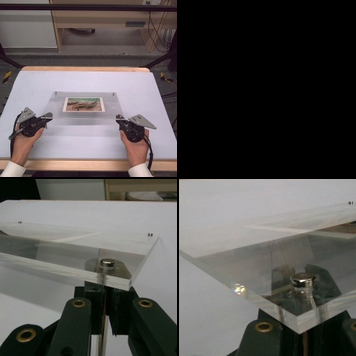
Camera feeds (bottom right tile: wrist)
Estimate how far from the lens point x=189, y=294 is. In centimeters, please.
Estimated at 19.3 cm.

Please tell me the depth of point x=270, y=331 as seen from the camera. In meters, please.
It's 0.071 m away.

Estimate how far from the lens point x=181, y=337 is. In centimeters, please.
Maybe 16.0 cm.

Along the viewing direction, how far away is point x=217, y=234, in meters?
Looks like 0.261 m.

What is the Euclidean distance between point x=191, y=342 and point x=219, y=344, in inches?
Somewhere around 0.8 in.

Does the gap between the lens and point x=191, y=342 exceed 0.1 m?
Yep.

